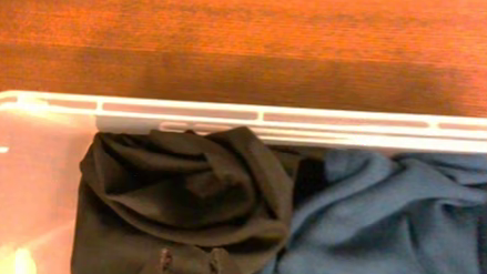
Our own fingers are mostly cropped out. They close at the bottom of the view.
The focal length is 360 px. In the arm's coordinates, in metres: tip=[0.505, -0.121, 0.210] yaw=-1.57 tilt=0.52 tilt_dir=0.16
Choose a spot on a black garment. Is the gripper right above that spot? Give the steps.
Black garment: pixel (186, 193)
Spot straight below the gripper: (210, 209)
Gap right in the picture: about -0.015 m
Gap up in the picture: about 0.009 m
Picture right, in the arm's axes = (cos(yaw), sin(yaw)) = (cos(-1.57), sin(-1.57)) = (0.001, -1.000)
Picture up, in the arm's axes = (-sin(yaw), cos(yaw)) = (1.000, 0.001)
Move = gap right * picture right + gap up * picture up = -0.015 * (0.001, -1.000) + 0.009 * (1.000, 0.001) = (0.009, 0.015) m
Goal = tip + move = (0.505, -0.121) + (0.009, 0.015) = (0.514, -0.106) m
Length of the move = sqrt(0.009^2 + 0.015^2) = 0.017 m
Lined up (within 0.02 m)? 0.017 < 0.02, so yes
